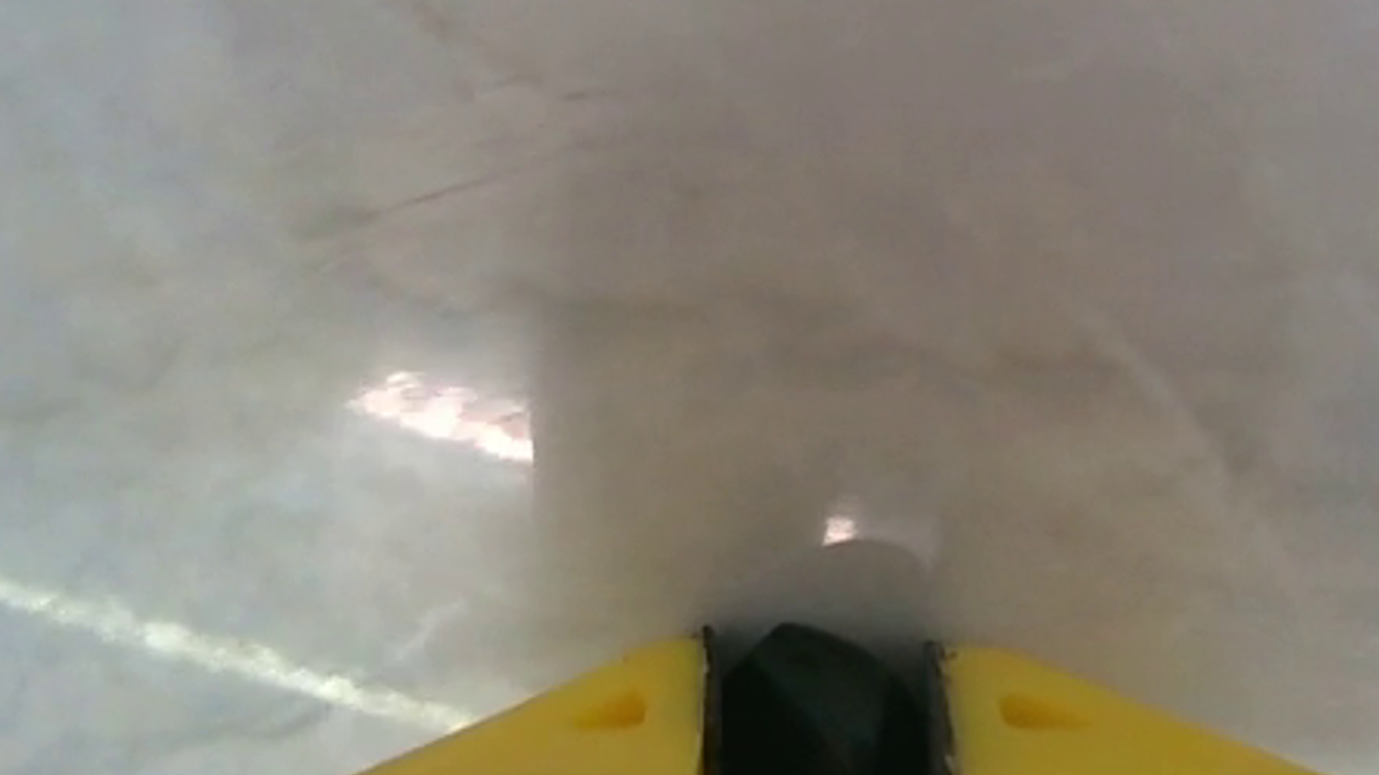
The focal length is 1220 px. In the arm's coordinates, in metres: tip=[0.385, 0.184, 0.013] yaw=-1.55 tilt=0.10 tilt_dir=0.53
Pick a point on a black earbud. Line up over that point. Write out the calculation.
Black earbud: pixel (816, 742)
Where the gripper would land: (826, 714)
Gap right in the image ≈ 0.000 m
Gap up in the image ≈ 0.002 m
Image right, in the arm's axes = (cos(yaw), sin(yaw)) = (cos(-1.55), sin(-1.55)) = (0.021, -1.000)
Image up, in the arm's axes = (-sin(yaw), cos(yaw)) = (1.000, 0.021)
Move = gap right · image right + gap up · image up = 0.000 · (0.021, -1.000) + 0.002 · (1.000, 0.021) = (0.002, 0.000) m
Target = tip + move = (0.385, 0.184) + (0.002, 0.000) = (0.387, 0.184) m
Length of the move = √(0.002² + 0.000²) = 0.002 m
Already lined up (within 0.02 m)? 0.002 < 0.02, so yes
